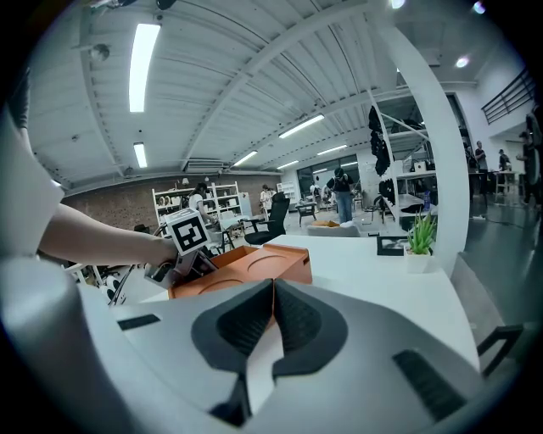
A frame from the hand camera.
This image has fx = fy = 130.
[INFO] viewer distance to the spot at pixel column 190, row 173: 4.18 m
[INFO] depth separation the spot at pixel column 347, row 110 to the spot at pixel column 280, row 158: 2.72 m
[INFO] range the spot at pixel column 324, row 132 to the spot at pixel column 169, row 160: 5.11 m
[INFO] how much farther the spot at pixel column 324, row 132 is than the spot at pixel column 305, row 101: 1.60 m
